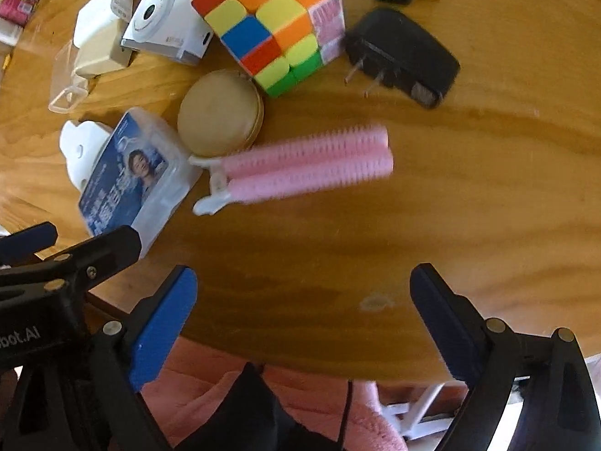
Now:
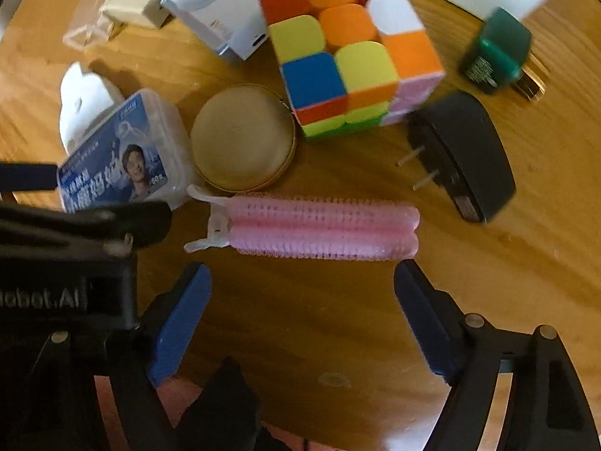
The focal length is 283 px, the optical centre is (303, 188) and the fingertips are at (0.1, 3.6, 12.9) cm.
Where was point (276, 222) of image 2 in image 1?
[265, 168]
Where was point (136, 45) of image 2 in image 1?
[113, 88]
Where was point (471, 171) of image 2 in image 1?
[411, 64]
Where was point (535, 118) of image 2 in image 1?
[461, 9]
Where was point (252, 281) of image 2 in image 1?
[263, 228]
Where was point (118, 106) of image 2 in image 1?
[114, 130]
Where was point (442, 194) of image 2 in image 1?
[398, 94]
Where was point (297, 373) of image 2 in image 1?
[338, 307]
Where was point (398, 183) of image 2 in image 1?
[356, 101]
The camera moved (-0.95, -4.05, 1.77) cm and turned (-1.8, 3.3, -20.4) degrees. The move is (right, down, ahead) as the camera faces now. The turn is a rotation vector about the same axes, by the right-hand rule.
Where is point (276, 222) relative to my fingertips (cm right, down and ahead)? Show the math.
In image 1: (265, 168)
Lens distortion: small
Corrected for the turn = (265, 168) rotated by (1.8, -3.3, 20.4) degrees = (260, 144)
Parallax in y = 144 - 222 = -78 px
Pixels from centre = 144 - 188 = -44 px
Depth = (focal length * move down - pixels from centre * move ahead) / parallax = (283 * (-4.05) - (-44) * 1.77) / (-78) = (-1146.15 - (-77.88)) / (-78) = -1068.27 / (-78) = 13.7 cm
Right of the camera = (x - centre x) * depth / focal length = (276 - 303) * 13.7 / 283 = -1.3 cm
Down from the camera = (y - centre y) * depth / focal length = (222 - 188) * 13.7 / 283 = 1.6 cm
Offset = (right, down, depth) - fingertips = (-1.3, 1.6, 13.7) - (0.1, 3.6, 12.9) = (-1.4, -2.0, 0.8) cm
If I closed now, would that point be between the fingertips? maybe
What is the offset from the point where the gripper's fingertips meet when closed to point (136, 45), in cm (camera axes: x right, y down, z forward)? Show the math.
In image 1: (113, 88)
Lens distortion: too large to triangulate
Depth by eye ≈ 16.2 cm
Right of the camera ≈ -12.4 cm
Down from the camera ≈ -10.6 cm
Offset = (right, down, depth) - fingertips = (-12.4, -10.6, 16.2) - (0.1, 3.6, 12.9) = (-12.5, -14.2, 3.3) cm
If I closed now, would that point be between the fingertips? no
